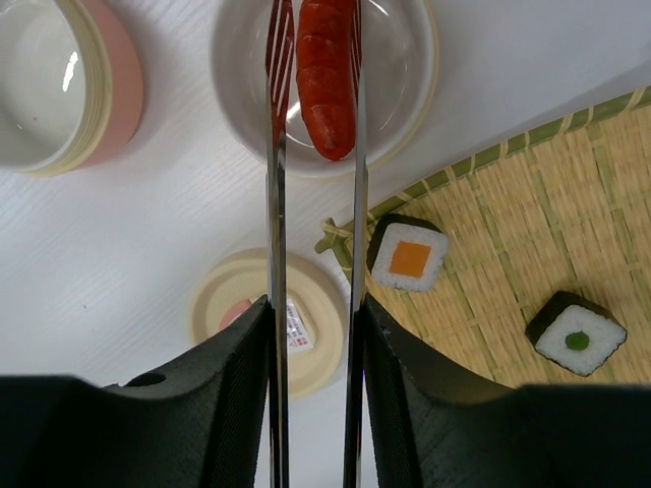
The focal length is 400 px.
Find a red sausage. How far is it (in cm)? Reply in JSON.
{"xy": [323, 78], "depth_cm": 19.8}
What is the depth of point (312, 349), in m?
0.285
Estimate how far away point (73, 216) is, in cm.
29.4
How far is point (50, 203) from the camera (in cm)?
29.3
